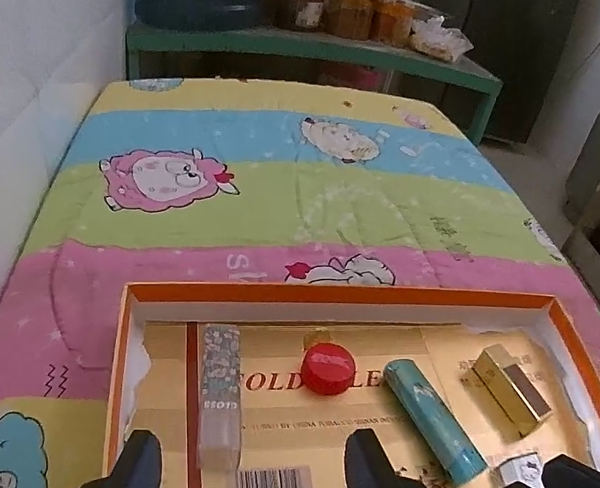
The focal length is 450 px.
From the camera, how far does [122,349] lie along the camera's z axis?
0.688ft

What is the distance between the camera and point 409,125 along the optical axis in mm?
590

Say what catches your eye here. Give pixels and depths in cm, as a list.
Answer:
- flat orange tray [408, 294]: 27.8 cm
- stripy blanket [261, 193]: 39.0 cm

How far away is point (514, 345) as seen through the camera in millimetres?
298

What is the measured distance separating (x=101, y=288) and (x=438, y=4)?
6.803 feet

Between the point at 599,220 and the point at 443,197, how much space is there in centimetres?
128.2

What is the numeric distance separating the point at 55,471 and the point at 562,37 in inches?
94.28

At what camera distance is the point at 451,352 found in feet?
0.927

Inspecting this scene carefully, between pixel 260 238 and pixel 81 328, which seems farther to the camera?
pixel 260 238

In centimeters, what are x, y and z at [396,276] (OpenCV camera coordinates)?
(7.3, 2.3, 33.4)

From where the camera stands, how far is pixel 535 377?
278 mm

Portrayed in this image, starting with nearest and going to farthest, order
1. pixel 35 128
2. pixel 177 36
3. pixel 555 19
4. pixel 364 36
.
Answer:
pixel 35 128 → pixel 177 36 → pixel 364 36 → pixel 555 19

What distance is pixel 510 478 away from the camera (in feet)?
0.676

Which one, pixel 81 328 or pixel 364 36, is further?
pixel 364 36

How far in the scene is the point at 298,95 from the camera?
0.604 meters

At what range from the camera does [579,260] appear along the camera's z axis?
1.392 m

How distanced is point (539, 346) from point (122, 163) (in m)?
0.392

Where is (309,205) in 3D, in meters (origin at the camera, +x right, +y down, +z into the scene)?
(0.009, -0.033, 0.385)
